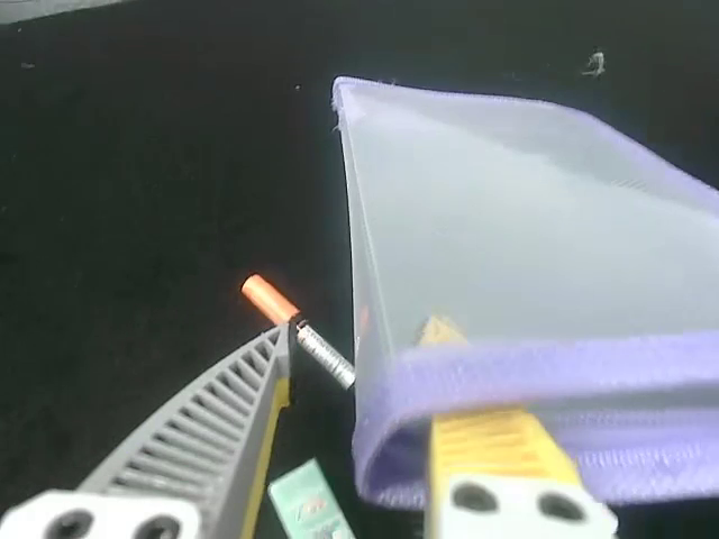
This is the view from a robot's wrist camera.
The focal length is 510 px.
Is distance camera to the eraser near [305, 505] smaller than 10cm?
No.
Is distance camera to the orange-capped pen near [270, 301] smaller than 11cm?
No.
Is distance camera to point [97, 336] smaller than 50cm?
Yes.
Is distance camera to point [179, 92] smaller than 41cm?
Yes.
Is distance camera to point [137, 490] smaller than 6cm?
No.
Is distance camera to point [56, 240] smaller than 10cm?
No.
